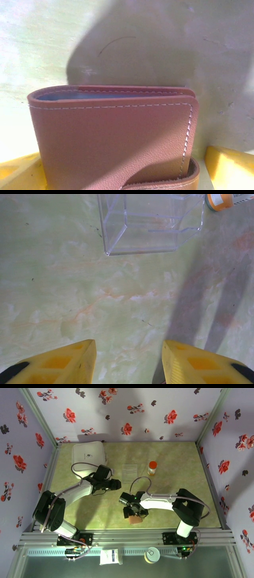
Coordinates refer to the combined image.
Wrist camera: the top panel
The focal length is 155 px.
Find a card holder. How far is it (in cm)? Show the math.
Location: (114, 135)
Edge pixels: (36, 137), (193, 137)
Size in pixels = 193 - 36 = 157 px
Physical size ≈ 6.8 cm
Depth = focal length × physical size / size in pixels = 155 × 6.8 / 157 = 6.7 cm
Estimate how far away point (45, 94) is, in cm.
6.8
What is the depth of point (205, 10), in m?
0.07
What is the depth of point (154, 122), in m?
0.07
